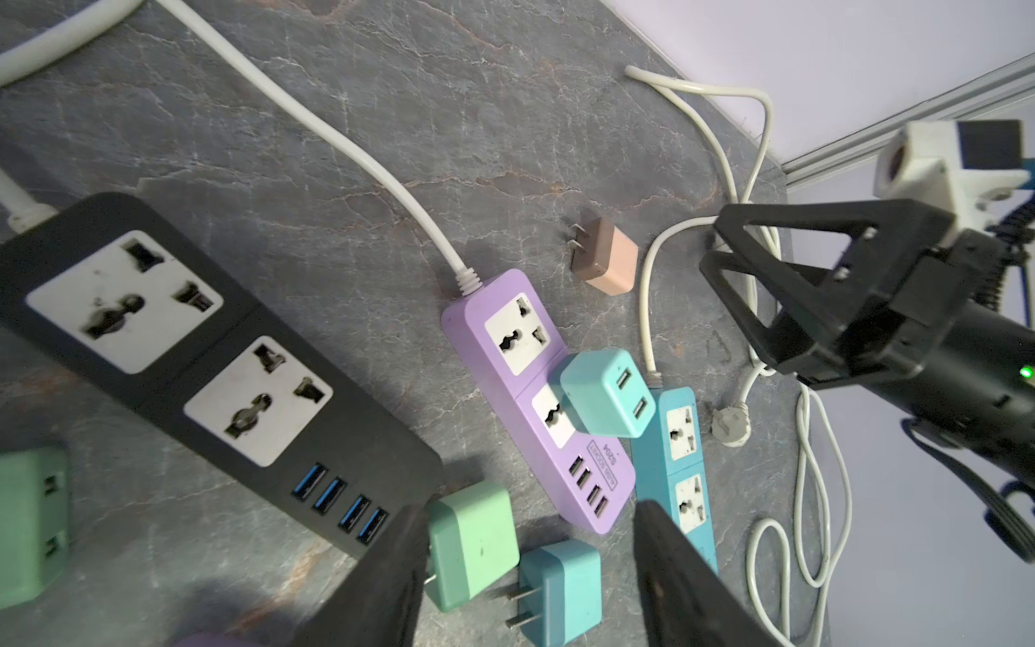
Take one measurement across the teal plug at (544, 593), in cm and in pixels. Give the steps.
Physical size ≈ 5.4 cm
Edge pixels: (513, 593), (601, 593)
Size in pixels = 601 - 513 = 88 px
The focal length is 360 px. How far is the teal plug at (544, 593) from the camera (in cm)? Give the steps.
Distance = focal length × physical size / size in pixels = 360 × 5.4 / 88 = 22.1 cm
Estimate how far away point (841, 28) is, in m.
0.406
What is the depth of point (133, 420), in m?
0.138
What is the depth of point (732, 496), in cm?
36.4
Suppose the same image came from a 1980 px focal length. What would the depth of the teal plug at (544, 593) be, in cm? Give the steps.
Distance = focal length × physical size / size in pixels = 1980 × 5.4 / 88 = 121.5 cm
